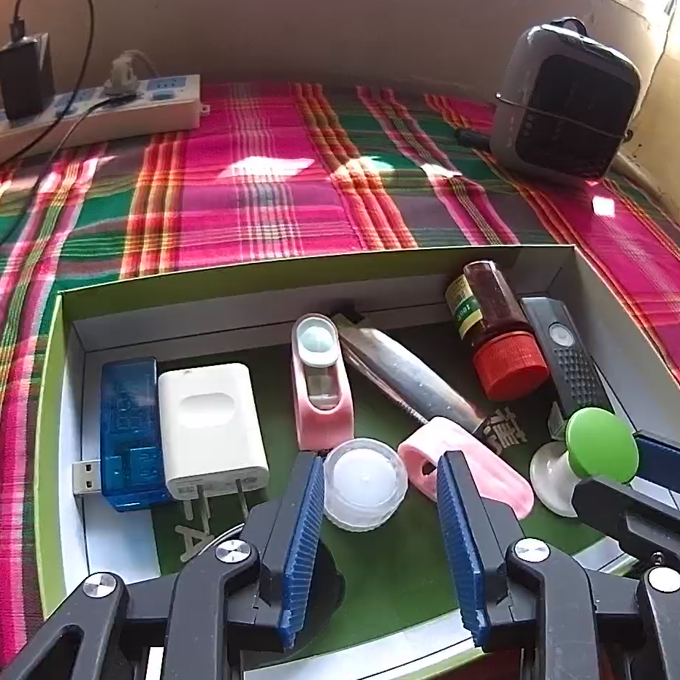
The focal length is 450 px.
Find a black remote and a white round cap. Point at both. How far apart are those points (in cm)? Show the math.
Black remote: at (572, 357), depth ~ 18.0 cm
White round cap: at (365, 483), depth ~ 13.4 cm
Offset in the image plane ~ 9.5 cm
Depth offset = 18.0 - 13.4 = 4.6 cm
Distance = sqrt(offset in the image plane**2 + depth offset**2) = sqrt(9.5**2 + 4.6**2) = 10.6 cm
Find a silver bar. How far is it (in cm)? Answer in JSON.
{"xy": [407, 379], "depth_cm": 17.0}
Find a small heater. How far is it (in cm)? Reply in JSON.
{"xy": [564, 101], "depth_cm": 29.1}
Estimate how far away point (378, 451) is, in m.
0.14
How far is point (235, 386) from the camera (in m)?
0.14
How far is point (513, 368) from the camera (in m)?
0.16
